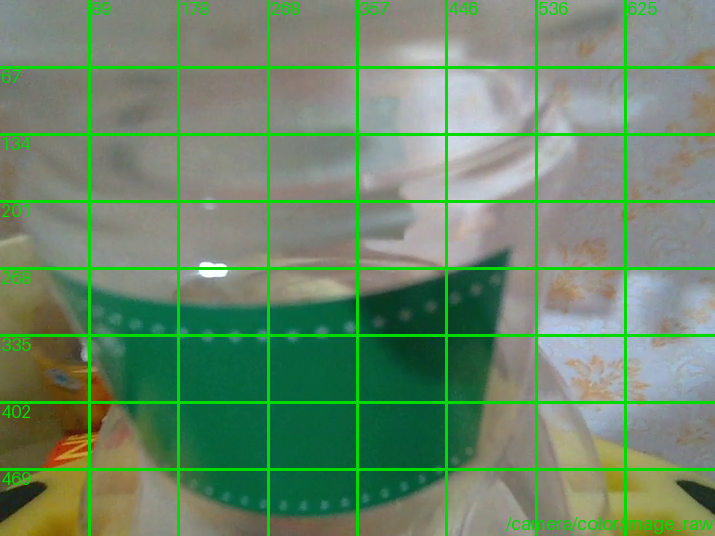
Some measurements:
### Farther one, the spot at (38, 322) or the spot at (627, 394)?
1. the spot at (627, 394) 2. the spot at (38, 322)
1.

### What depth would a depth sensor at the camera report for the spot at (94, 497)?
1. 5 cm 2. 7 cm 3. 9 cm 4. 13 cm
2.

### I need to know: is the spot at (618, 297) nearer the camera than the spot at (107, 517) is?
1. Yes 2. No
2.

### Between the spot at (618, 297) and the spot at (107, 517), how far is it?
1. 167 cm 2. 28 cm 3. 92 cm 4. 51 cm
2.

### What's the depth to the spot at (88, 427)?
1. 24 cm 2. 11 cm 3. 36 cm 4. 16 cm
1.

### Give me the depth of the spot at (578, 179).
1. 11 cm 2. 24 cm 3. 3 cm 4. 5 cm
2.

